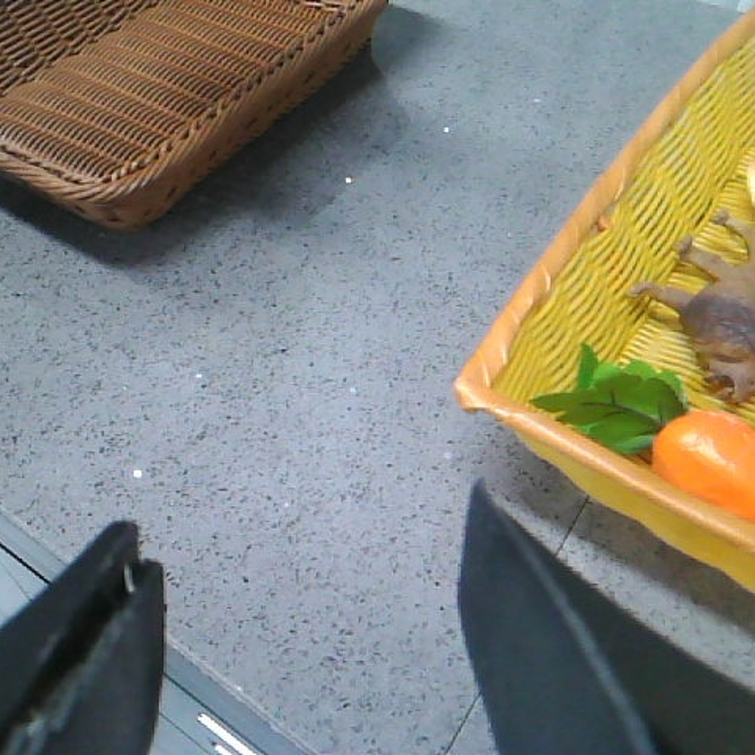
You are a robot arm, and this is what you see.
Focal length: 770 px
[request] Viewed in portrait after a clockwise quarter-turn, does the yellow basket at <681, 169> lie toward the top or bottom?
[reply] bottom
[request] Pushing it away from the image centre, which direction does the yellow basket at <681, 169> go: left or right?
[reply] right
